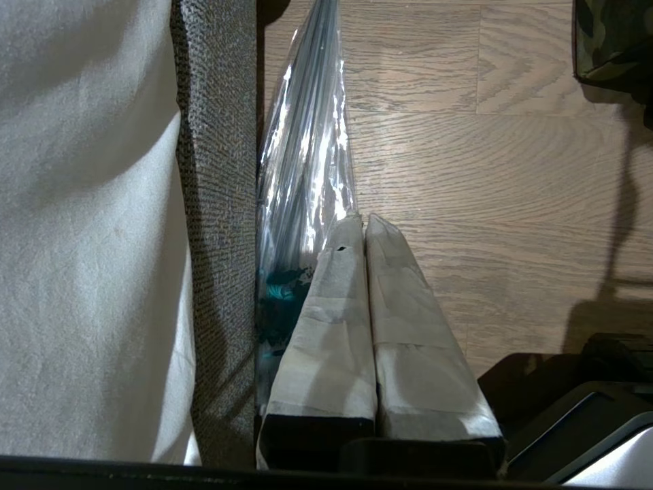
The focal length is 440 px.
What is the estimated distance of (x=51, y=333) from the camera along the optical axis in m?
0.118

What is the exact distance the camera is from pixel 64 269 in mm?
128

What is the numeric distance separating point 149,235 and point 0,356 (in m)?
0.083

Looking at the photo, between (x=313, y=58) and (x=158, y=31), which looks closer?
(x=158, y=31)

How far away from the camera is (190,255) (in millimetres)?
231

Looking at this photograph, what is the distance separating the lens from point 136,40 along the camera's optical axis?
0.571 ft

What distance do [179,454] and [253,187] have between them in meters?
0.265

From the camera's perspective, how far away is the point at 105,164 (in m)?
0.157

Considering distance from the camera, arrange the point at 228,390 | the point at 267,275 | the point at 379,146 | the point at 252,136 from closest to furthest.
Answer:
the point at 228,390 → the point at 252,136 → the point at 267,275 → the point at 379,146

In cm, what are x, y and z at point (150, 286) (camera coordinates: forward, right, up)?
(17.4, -7.0, -1.7)

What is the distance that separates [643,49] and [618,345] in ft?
1.033

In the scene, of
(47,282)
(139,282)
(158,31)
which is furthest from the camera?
(158,31)

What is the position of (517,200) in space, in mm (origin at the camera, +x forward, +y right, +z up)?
(552, 238, 56)

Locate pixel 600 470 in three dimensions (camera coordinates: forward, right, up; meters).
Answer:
(0.312, 0.196, -0.161)

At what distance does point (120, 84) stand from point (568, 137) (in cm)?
54.2

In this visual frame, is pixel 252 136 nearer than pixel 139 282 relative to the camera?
No

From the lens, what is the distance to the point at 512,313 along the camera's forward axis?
560mm

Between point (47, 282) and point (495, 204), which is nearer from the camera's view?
point (47, 282)

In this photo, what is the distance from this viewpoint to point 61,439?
0.116m

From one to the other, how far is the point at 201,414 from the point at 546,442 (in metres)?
0.285

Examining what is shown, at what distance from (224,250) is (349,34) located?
36.6 cm

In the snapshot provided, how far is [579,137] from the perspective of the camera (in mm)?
546

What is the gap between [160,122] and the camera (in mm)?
207
